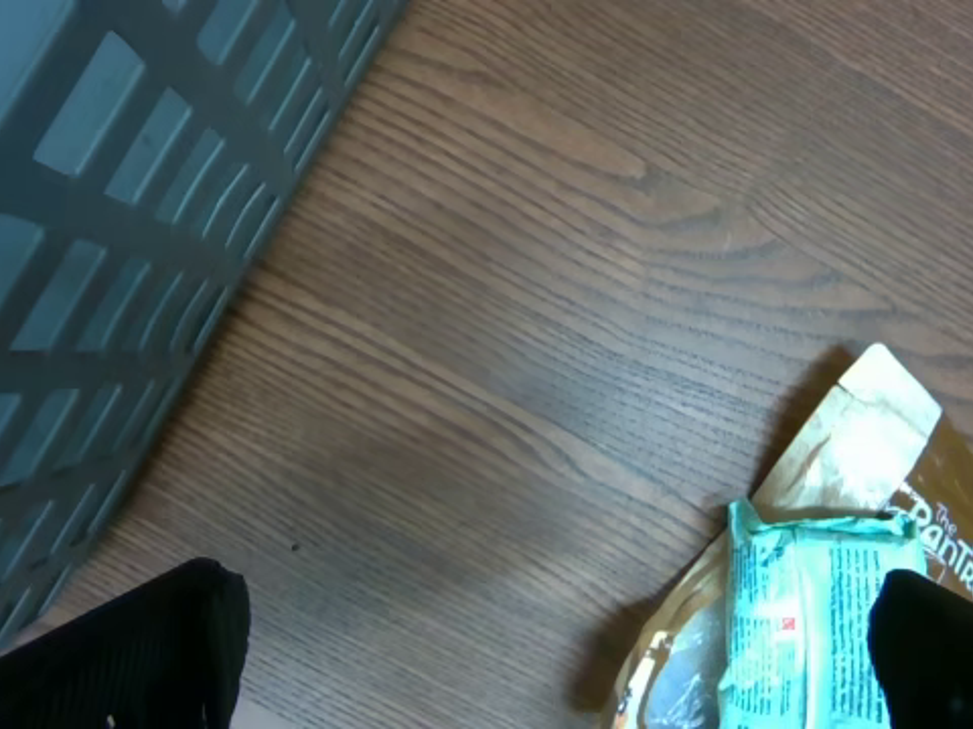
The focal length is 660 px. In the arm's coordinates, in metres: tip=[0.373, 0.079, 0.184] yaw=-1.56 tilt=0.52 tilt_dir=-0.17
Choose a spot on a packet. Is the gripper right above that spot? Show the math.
Packet: pixel (878, 456)
Spot straight below the gripper: (505, 466)
Offset right in the picture ≈ 0.150 m
Offset up in the picture ≈ 0.007 m
Picture right, in the arm's axes = (cos(yaw), sin(yaw)) = (cos(-1.56), sin(-1.56)) = (0.011, -1.000)
Picture up, in the arm's axes = (-sin(yaw), cos(yaw)) = (1.000, 0.011)
Move = offset right * picture right + offset up * picture up = 0.150 * (0.011, -1.000) + 0.007 * (1.000, 0.011) = (0.009, -0.150) m
Target = tip + move = (0.373, 0.079) + (0.009, -0.150) = (0.382, -0.071) m
Distance to move = sqrt(0.009^2 + (-0.150)^2) = 0.150 m
Lined up (within 0.02 m)? 0.150 >= 0.02, so no
